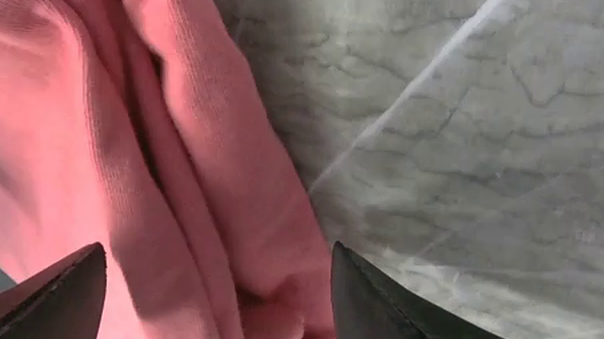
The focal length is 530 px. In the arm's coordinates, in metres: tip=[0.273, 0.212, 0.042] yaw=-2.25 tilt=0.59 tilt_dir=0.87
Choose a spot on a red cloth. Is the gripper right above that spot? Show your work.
Red cloth: pixel (15, 14)
Where the gripper would land: (215, 256)
Gap right in the image ≈ -0.047 m
Gap up in the image ≈ 0.064 m
Image right, in the arm's axes = (cos(yaw), sin(yaw)) = (cos(-2.25), sin(-2.25)) = (-0.628, -0.778)
Image up, in the arm's axes = (-sin(yaw), cos(yaw)) = (0.778, -0.628)
Move = gap right × image right + gap up × image up = -0.047 × (-0.628, -0.778) + 0.064 × (0.778, -0.628) = (0.079, -0.004) m
Target = tip + move = (0.273, 0.212) + (0.079, -0.004) = (0.352, 0.208) m
Distance to move = √(0.079² + (-0.004)²) = 0.079 m
Lined up (within 0.02 m)? 0.079 ≥ 0.02, so no
